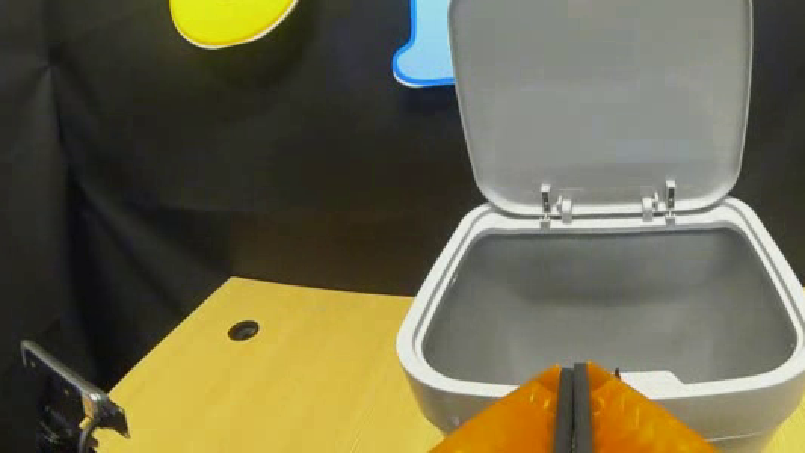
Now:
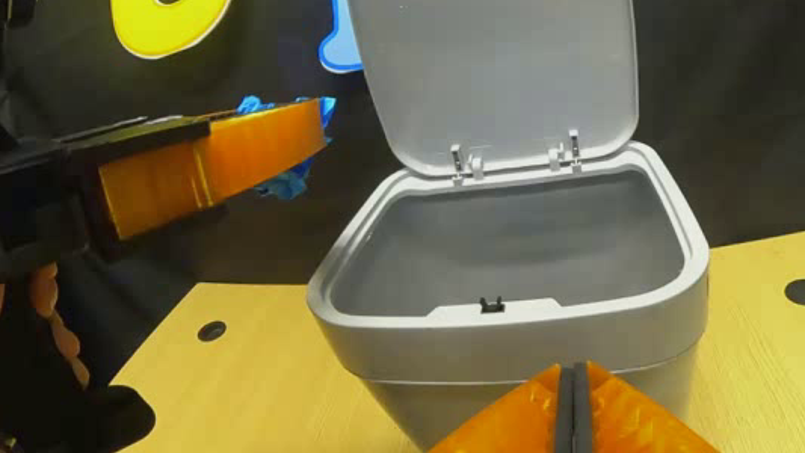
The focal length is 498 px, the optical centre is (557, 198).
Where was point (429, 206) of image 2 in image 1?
[513, 245]
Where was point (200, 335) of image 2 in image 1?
[230, 334]
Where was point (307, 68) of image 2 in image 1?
[377, 77]
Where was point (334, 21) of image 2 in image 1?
[411, 31]
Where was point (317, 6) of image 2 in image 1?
[394, 13]
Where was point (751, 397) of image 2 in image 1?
[793, 447]
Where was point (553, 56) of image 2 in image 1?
[661, 103]
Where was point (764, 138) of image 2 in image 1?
out of view
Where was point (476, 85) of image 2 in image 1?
[576, 125]
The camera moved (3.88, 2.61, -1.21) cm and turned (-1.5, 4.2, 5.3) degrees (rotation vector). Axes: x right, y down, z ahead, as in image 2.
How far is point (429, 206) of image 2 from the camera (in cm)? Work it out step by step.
Same point in image 1: (513, 245)
Lens distortion: small
Corrected for the turn = (513, 245) rotated by (1.5, -4.2, -5.3) degrees = (480, 238)
Parallax in x = 480 − 429 = 51 px
Pixels from centre = 480 − 557 = -77 px
Depth = (focal length × move right − pixels from centre × move ahead) / parallax = (498 × 3.88 − (-77) × (-1.21)) / 51 = (1932.24 − 93.17) / 51 = 1839.07 / 51 = 36.1 cm
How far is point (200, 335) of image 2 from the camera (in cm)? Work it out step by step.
Same point in image 1: (230, 334)
Lens distortion: too large to triangulate
Depth by eye ≈ 63.3 cm
